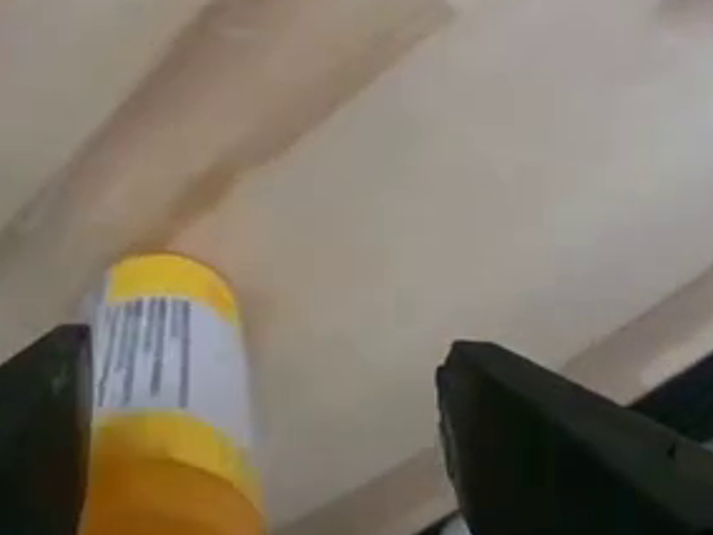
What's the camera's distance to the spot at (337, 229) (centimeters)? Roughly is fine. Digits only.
17
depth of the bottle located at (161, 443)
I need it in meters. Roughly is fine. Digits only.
0.11
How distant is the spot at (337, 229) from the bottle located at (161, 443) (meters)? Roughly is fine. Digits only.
0.07
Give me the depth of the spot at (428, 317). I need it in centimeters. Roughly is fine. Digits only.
18
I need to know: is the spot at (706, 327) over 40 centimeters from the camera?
No.
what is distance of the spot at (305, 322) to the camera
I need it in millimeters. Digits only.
178
